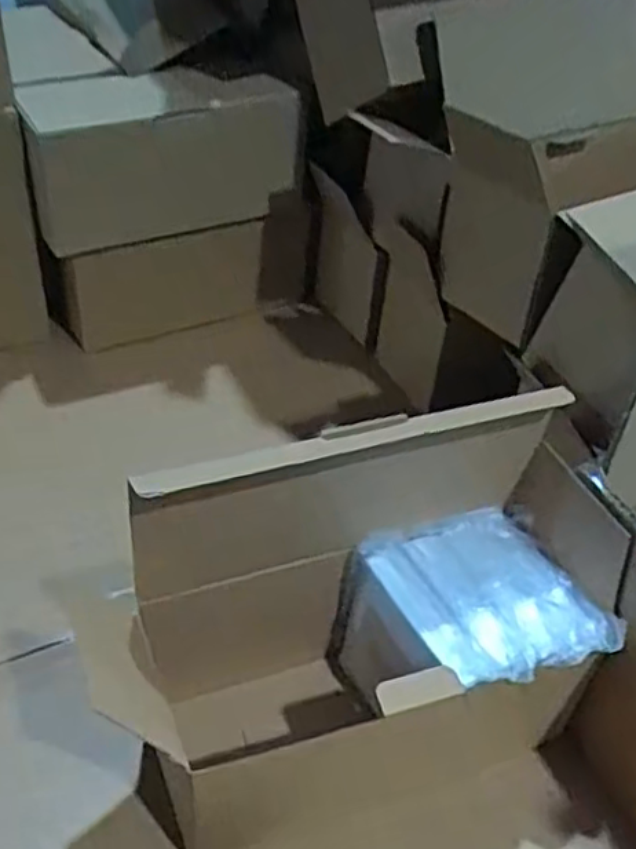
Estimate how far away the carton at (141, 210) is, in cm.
69.3
